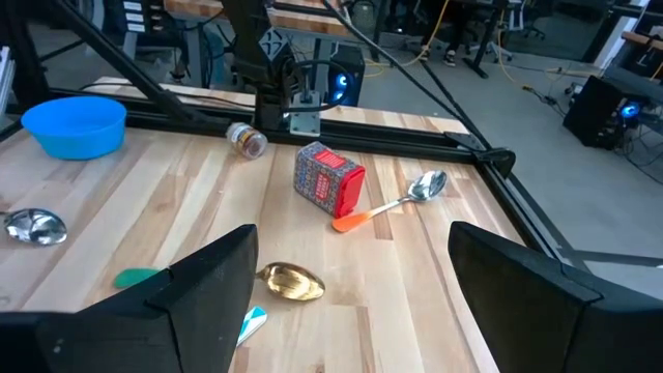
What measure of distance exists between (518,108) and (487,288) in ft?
13.255

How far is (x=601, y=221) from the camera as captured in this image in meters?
2.067

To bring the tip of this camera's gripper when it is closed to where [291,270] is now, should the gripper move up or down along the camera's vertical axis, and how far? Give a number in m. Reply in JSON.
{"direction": "down", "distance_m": 0.069}

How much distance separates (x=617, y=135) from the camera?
292.2 centimetres

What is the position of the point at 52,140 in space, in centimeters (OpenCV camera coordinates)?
(-35.7, -5.8, 42.9)

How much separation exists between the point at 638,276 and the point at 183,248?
2237mm

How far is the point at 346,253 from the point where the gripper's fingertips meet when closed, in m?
0.290

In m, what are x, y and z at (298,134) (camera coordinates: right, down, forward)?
(-0.052, -0.085, 0.562)

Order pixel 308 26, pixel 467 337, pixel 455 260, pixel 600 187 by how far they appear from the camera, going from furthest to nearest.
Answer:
pixel 600 187
pixel 308 26
pixel 467 337
pixel 455 260

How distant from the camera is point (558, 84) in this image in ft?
14.462

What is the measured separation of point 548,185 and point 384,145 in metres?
2.248

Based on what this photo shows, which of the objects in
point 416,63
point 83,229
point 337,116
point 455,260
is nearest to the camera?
point 455,260

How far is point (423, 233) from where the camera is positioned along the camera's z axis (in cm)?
43.8

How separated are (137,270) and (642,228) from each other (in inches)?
108.23

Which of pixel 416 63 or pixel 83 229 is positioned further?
pixel 416 63

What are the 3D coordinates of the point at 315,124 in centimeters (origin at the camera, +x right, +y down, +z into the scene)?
(-2.5, -10.4, 58.2)

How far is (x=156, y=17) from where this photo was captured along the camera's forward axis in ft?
4.919

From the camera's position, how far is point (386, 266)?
0.385 m

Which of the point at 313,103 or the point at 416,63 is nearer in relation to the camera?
the point at 313,103

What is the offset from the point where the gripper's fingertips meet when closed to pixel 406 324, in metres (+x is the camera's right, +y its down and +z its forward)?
(0.064, 0.117, 0.220)

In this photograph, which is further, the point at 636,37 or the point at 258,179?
the point at 636,37

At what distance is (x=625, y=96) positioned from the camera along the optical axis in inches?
107.50

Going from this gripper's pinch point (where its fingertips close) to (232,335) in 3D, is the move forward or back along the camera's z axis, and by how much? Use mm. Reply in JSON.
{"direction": "back", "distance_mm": 24}

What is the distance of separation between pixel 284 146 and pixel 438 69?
4.220 m

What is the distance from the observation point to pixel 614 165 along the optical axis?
2743 mm

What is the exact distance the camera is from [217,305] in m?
0.076

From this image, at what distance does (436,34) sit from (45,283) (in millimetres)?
5000
